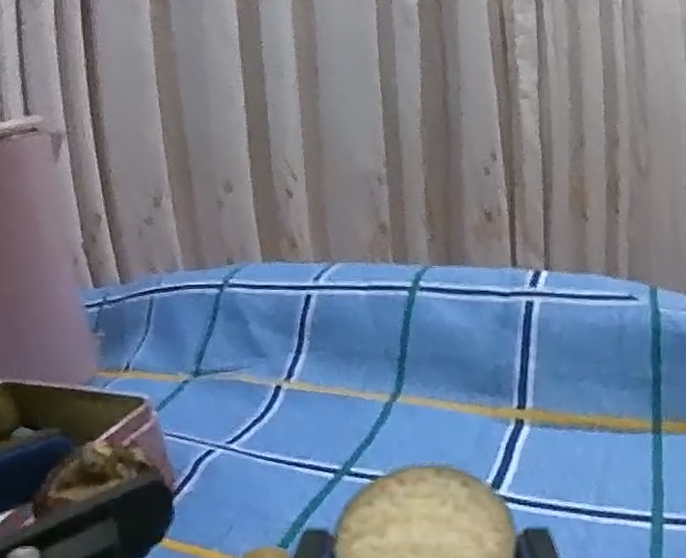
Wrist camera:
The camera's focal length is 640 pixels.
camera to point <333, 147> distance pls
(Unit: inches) Its depth is about 51.8 inches.
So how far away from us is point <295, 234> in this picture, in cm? About 128.4 centimeters from the camera.
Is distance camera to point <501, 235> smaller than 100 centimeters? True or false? false
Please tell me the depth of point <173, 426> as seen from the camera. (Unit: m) About 0.384 meters from the camera.
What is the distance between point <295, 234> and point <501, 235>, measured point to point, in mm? Roughly 489 millimeters in a straight line.
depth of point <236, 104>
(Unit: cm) The depth is 112.0 centimeters.
